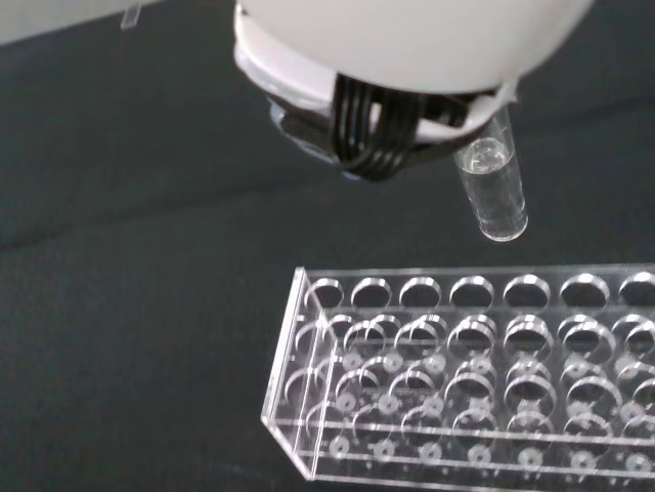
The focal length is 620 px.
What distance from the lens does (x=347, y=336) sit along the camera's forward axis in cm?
36.9

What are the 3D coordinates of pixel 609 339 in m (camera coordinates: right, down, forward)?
(0.146, 0.049, 0.330)

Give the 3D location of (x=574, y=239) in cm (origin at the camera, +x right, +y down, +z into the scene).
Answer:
(14.5, -0.5, 37.5)

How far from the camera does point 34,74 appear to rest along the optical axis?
664mm

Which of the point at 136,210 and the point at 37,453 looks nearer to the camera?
the point at 37,453

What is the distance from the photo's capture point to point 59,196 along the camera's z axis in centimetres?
52.5

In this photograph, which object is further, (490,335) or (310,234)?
(310,234)

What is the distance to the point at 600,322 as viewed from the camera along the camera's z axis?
0.337m

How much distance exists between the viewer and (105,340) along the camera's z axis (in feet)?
1.371

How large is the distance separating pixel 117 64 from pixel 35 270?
0.841 feet

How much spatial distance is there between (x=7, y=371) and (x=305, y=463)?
0.759 feet

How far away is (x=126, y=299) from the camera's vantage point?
435 mm

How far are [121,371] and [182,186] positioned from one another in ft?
0.526

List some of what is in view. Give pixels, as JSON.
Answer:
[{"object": "clear rack", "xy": [466, 379]}]

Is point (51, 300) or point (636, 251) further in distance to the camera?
point (51, 300)

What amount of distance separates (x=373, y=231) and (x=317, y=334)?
0.099 m

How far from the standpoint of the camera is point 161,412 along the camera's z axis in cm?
37.3

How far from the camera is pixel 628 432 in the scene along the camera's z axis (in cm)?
30.2
